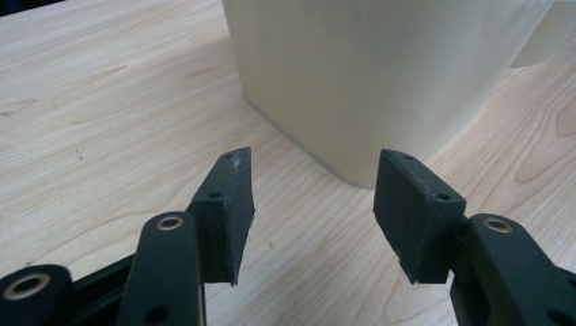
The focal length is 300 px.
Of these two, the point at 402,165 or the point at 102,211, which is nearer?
the point at 402,165

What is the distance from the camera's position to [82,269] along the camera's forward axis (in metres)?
0.144

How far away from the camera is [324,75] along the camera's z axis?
13.4 centimetres

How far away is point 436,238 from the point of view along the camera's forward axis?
2.99 inches

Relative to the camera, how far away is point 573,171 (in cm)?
17.4

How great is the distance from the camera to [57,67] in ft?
0.860

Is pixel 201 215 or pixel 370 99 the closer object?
pixel 201 215

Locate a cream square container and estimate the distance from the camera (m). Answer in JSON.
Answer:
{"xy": [367, 82], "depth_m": 0.119}

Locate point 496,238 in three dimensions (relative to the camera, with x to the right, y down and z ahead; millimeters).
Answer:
(45, 16, 63)

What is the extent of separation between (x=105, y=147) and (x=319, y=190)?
0.147 metres

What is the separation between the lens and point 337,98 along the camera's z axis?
0.136 meters

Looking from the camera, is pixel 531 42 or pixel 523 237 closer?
pixel 523 237

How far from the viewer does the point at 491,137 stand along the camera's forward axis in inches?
7.58

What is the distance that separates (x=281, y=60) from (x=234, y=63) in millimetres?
118

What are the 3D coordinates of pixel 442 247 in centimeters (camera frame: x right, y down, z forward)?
(4.0, 2.2, 7.7)

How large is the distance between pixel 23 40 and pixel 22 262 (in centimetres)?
26.6

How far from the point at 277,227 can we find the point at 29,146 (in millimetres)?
183

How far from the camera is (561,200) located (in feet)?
0.530
